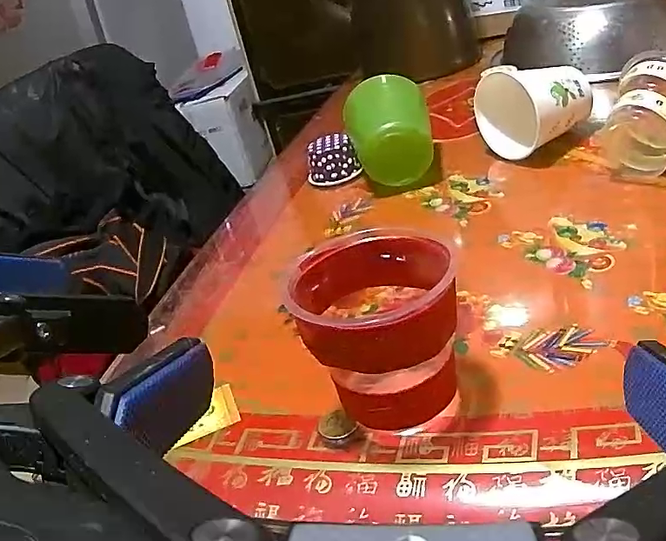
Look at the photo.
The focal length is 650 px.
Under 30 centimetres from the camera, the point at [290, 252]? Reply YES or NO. NO.
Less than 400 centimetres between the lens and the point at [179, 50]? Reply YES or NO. YES.
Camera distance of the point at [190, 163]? Around 123.7 centimetres.
